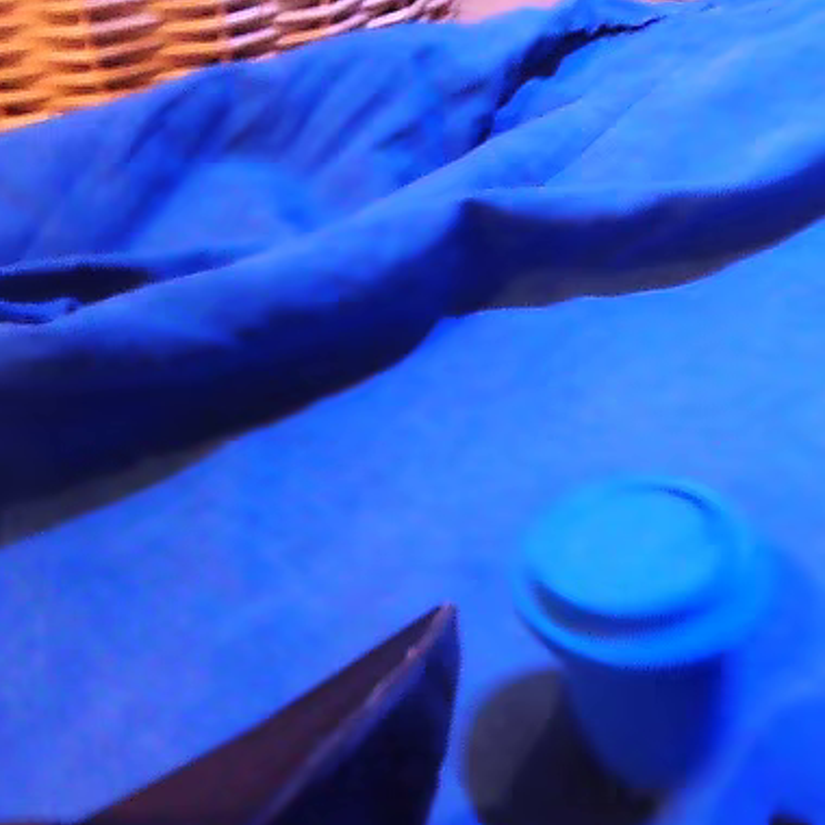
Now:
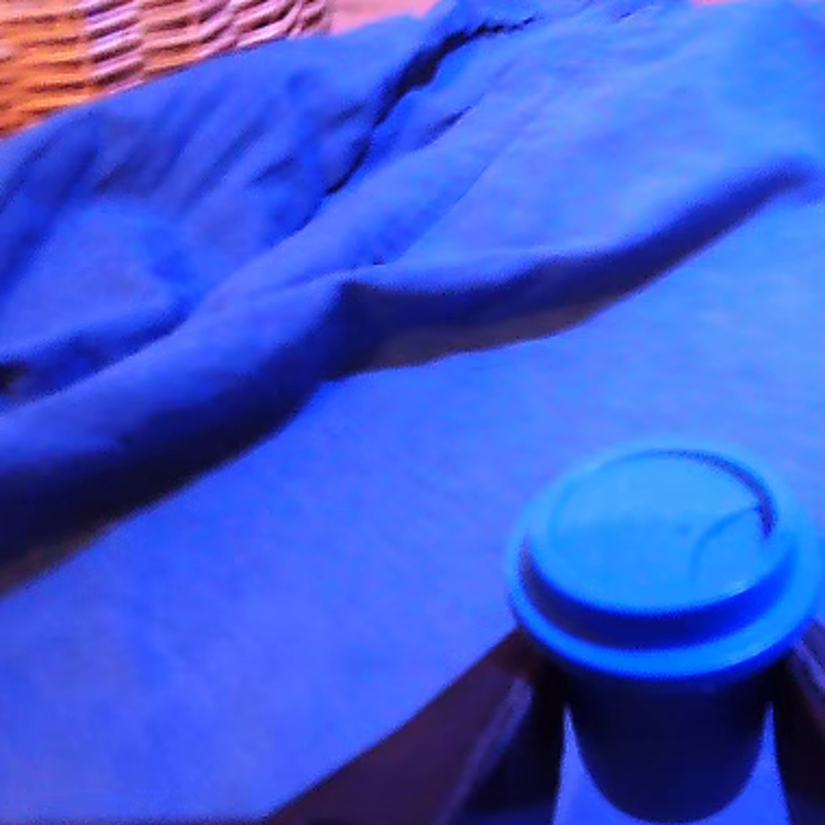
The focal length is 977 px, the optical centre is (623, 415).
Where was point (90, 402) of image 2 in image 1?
[207, 292]
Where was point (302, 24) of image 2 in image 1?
[429, 15]
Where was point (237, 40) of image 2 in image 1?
[366, 21]
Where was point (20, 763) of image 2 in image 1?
[113, 652]
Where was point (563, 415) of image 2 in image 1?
[694, 351]
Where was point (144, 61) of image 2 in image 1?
[277, 35]
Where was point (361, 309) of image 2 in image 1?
[485, 232]
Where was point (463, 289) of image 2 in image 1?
[588, 221]
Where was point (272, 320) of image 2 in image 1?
[393, 232]
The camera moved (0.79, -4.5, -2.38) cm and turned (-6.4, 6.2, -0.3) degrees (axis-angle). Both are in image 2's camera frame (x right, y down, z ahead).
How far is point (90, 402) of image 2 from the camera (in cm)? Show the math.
Match in image 1: (207, 292)
Lens distortion: small
Corrected for the turn = (207, 292) rotated by (6.4, -6.2, 0.3) degrees = (66, 166)
Disparity in y = 166 - 402 = -236 px
Pixels from centre = 166 - 415 = -249 px
Depth = (focal length * move down - pixels from centre * move ahead) / disparity = (977 * (-4.5) - (-249) * (-2.38)) / (-236) = (-4396.5 - 592.62) / (-236) = -4989.12 / (-236) = 21.1 cm
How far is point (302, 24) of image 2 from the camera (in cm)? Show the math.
Match in image 1: (429, 15)
Lens distortion: small
Corrected for the turn = (429, 15) rotated by (6.4, -6.2, 0.3) degrees = (304, -135)
Disparity in y = -135 - 24 = -159 px
Pixels from centre = -135 - 415 = -550 px
Depth = (focal length * move down - pixels from centre * move ahead) / disparity = (977 * (-4.5) - (-550) * (-2.38)) / (-159) = (-4396.5 - 1309) / (-159) = -5705.5 / (-159) = 35.9 cm
